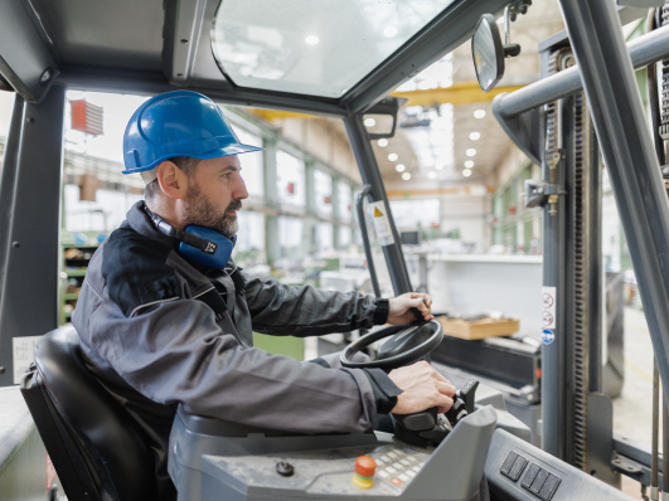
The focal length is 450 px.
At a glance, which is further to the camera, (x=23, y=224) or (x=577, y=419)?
(x=577, y=419)

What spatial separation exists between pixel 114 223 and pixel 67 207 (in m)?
1.51

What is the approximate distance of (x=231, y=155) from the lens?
55.8 inches

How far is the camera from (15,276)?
5.34ft

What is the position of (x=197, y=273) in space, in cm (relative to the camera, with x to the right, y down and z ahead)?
(-40, 7, 129)

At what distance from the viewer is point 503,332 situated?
3.76 metres

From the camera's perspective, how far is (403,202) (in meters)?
28.2

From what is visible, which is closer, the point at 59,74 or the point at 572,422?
the point at 59,74

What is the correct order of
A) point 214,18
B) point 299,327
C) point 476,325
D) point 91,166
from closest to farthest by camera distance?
point 214,18
point 299,327
point 476,325
point 91,166

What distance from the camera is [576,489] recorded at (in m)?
1.25

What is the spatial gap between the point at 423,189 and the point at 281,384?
100ft

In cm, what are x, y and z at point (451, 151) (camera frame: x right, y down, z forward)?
(569, -481, 2185)

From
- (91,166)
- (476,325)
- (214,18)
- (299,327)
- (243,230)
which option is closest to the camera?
(214,18)

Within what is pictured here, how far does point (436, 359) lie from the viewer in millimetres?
4160

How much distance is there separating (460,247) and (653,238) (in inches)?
463

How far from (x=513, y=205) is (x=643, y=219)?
78.9ft

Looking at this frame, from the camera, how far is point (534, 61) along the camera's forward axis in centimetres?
1171

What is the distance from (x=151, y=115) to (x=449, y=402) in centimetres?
116

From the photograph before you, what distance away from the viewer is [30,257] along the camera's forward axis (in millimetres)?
1650

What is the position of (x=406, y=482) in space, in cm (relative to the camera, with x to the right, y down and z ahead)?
(16, 51, 99)

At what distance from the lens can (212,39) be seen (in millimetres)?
1652

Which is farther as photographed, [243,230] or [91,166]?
[243,230]

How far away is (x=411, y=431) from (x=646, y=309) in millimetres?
611
